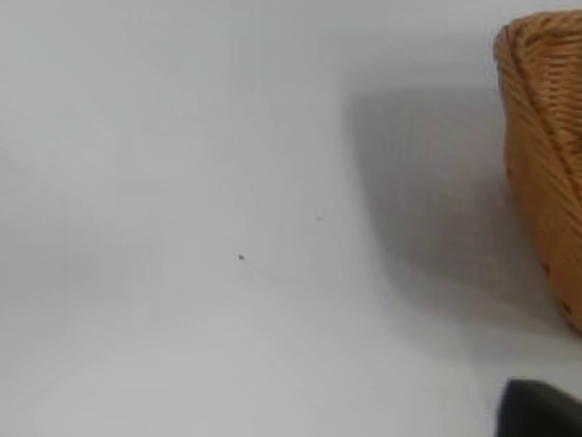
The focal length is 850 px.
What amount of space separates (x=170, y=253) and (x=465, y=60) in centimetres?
25.5

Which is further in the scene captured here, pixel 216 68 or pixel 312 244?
pixel 216 68

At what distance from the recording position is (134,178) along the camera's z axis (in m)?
0.483

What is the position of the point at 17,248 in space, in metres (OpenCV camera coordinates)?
(-0.144, 0.016, 0.441)

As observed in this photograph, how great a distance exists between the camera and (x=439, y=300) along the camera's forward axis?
0.451 m

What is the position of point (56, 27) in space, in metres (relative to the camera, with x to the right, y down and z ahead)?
(-0.154, -0.126, 0.560)

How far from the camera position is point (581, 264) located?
0.389 metres

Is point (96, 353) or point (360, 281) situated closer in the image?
point (96, 353)

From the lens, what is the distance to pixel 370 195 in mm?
495

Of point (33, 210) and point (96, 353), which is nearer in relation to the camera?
point (96, 353)

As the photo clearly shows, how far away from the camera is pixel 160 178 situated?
0.485 meters

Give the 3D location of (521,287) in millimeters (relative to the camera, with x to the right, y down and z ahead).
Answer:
(122, 37, 462)

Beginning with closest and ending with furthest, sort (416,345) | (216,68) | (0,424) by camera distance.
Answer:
(0,424)
(416,345)
(216,68)

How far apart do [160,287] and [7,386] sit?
0.091 m

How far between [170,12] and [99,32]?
5.2cm

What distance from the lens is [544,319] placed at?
0.450 m

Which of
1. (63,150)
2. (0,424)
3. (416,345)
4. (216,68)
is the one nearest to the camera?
(0,424)

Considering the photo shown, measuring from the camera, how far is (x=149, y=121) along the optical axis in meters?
0.514

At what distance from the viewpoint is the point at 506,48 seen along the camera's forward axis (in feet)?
1.512

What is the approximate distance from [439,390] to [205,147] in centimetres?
19.7

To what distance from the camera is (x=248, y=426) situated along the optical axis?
1.280ft

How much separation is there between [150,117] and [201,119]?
3.1 cm

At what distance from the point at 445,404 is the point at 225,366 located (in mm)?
107
